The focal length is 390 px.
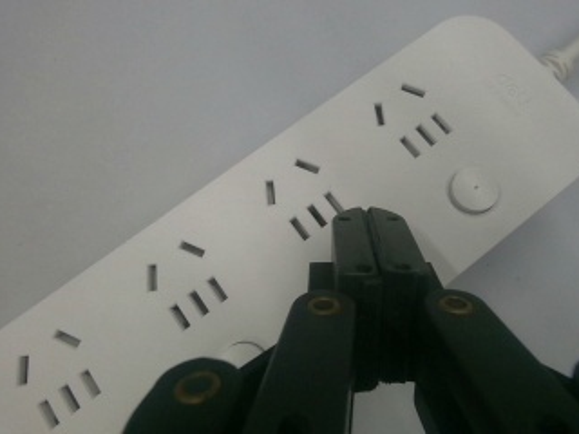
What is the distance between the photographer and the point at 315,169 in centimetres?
12.1

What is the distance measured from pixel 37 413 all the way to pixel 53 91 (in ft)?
0.414

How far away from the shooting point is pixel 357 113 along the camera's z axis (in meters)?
0.124

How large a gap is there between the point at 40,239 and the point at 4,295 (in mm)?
23

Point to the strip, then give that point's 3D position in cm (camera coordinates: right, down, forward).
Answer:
(210, 235), at (-2.3, 0.6, 12.0)

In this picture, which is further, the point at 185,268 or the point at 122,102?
the point at 122,102

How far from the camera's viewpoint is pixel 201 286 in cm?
11.7

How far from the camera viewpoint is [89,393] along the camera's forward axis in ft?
0.371

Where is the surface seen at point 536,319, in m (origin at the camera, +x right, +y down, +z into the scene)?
(0.088, 0.037, 0.133)

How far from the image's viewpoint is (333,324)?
6.6cm

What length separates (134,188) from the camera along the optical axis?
159 mm

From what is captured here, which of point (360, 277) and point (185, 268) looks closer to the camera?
point (360, 277)

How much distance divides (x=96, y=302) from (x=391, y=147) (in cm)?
9.9

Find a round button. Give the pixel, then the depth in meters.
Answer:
(474,190), 0.113 meters

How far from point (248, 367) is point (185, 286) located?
2.07 inches

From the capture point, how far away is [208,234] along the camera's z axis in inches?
4.73

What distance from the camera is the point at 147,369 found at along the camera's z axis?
113 mm

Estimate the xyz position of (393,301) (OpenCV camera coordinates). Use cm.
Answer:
(2.0, 1.6, 7.3)

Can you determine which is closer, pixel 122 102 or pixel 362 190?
pixel 362 190
